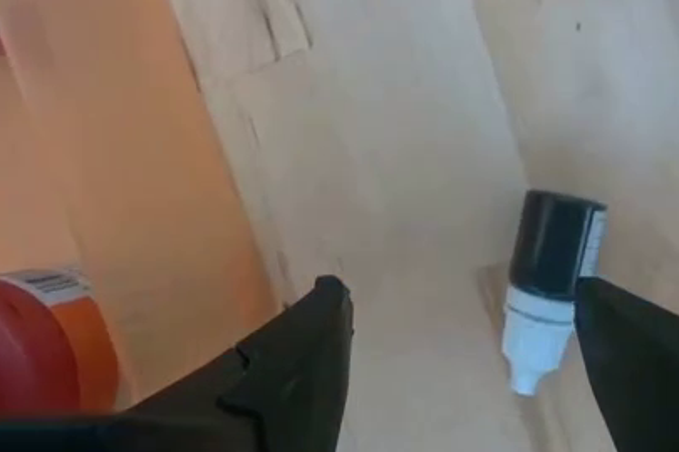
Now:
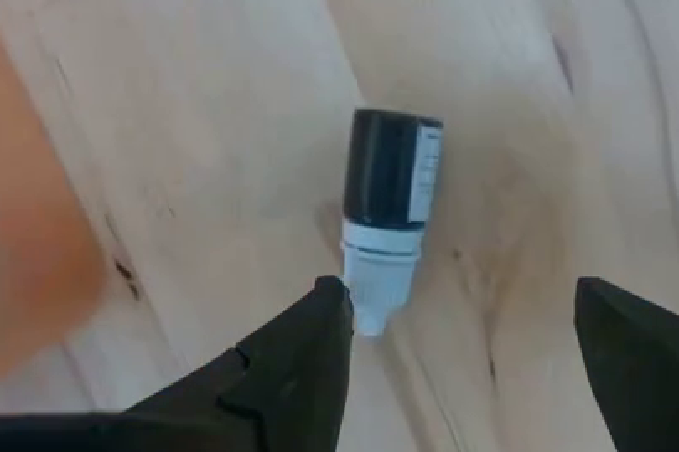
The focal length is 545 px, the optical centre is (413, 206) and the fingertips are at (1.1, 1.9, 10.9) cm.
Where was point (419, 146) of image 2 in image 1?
[591, 228]
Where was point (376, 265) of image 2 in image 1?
[537, 331]
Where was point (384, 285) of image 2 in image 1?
[541, 350]
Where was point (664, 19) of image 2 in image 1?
out of view
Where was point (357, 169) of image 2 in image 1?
[528, 243]
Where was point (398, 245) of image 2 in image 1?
[560, 314]
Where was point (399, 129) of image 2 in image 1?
[573, 214]
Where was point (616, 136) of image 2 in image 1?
out of view
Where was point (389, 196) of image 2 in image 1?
[559, 270]
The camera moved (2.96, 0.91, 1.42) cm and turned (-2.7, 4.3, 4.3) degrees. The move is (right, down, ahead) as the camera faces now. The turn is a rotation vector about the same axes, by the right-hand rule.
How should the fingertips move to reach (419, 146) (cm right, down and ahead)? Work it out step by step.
Same point in image 1: (591, 228)
Lens distortion: small
Corrected for the turn = (591, 228) rotated by (2.7, -4.3, -4.3) degrees = (547, 191)
Parallax in x = 547 - 419 = 128 px
Pixels from centre = 547 - 413 = 134 px
Depth = (focal length * move right - pixels from centre * move ahead) / parallax = (545 * 2.96 - 134 * 1.42) / 128 = (1613.2 - 190.28) / 128 = 1422.92 / 128 = 11.1 cm
Right of the camera = (x - centre x) * depth / focal length = (419 - 413) * 11.1 / 545 = 0.1 cm
Down from the camera = (y - centre y) * depth / focal length = (146 - 206) * 11.1 / 545 = -1.2 cm
From the fingertips = (right, down, depth) - fingertips = (0.1, -1.2, 11.1) - (1.1, 1.9, 10.9) = (-1.0, -3.1, 0.2) cm
Would closing now pinch that exact spot? no
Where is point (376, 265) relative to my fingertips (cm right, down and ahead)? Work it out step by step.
Same point in image 1: (537, 331)
Lens distortion: small
Corrected for the turn = (537, 331) rotated by (2.7, -4.3, -4.3) degrees = (502, 295)
Parallax in x = 502 - 376 = 126 px
Pixels from centre = 502 - 413 = 89 px
Depth = (focal length * move right - pixels from centre * move ahead) / parallax = (545 * 2.96 - 89 * 1.42) / 126 = (1613.2 - 126.38) / 126 = 1486.82 / 126 = 11.8 cm
Right of the camera = (x - centre x) * depth / focal length = (376 - 413) * 11.8 / 545 = -0.8 cm
Down from the camera = (y - centre y) * depth / focal length = (265 - 206) * 11.8 / 545 = 1.3 cm
From the fingertips = (right, down, depth) - fingertips = (-0.8, 1.3, 11.8) - (1.1, 1.9, 10.9) = (-1.9, -0.6, 0.9) cm
Would closing now pinch that exact spot? maybe
